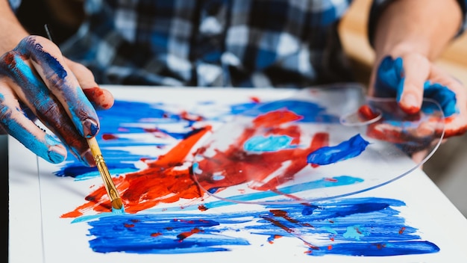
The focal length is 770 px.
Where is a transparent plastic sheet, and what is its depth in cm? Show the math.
Pixel: (314, 146)
Edge pixels: (193, 169), (442, 126)
Apparent size = √((442 − 193)² + (169 − 126)²) = 253 px
Physical size ≈ 24.1 cm
Depth = focal length × physical size ÷ apparent size = 770 × 24.1 ÷ 253 = 73.3 cm
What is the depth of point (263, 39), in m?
0.94
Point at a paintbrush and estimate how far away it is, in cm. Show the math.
Pixel: (101, 161)
Edge pixels: (45, 24), (118, 209)
Apparent size = √((118 − 45)² + (209 − 24)²) = 199 px
Physical size ≈ 16.6 cm
Depth = focal length × physical size ÷ apparent size = 770 × 16.6 ÷ 199 = 64.2 cm
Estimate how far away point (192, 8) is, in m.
0.92
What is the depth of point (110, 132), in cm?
74.9
